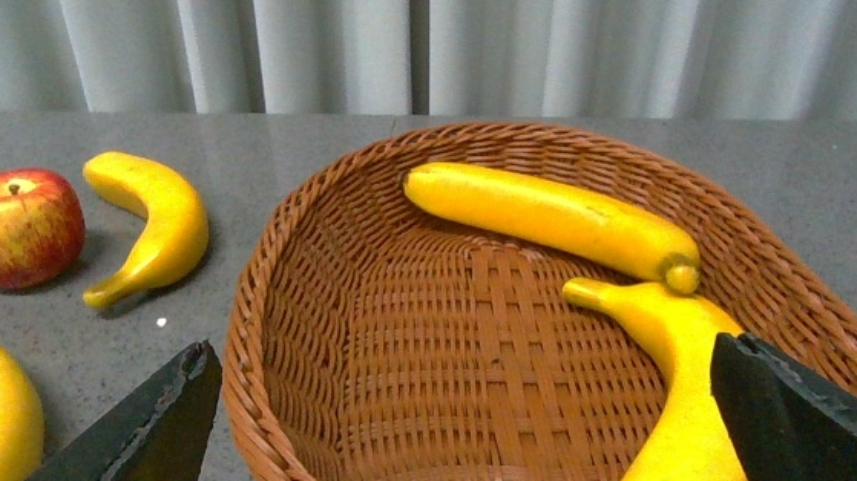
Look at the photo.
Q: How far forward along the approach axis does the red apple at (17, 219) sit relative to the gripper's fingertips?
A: 23.1 cm from the fingertips.
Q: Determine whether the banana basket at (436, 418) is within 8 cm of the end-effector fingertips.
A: No.
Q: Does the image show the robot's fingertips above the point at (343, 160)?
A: No.
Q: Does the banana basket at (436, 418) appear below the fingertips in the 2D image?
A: Yes.
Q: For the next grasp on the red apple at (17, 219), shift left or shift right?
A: Left, I think.
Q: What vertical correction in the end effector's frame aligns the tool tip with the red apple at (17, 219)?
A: You'd move 11.1 cm down.
